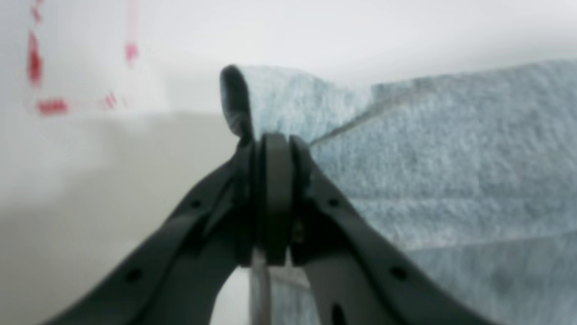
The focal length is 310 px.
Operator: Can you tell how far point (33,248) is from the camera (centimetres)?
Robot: Close to 17.5 centimetres.
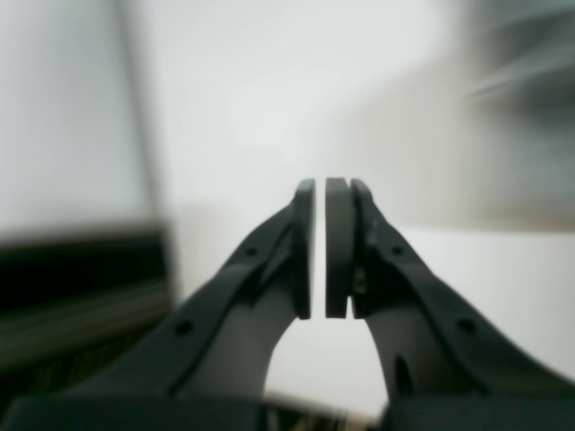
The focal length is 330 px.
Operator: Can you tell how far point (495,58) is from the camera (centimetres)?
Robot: Close to 16.5 centimetres.
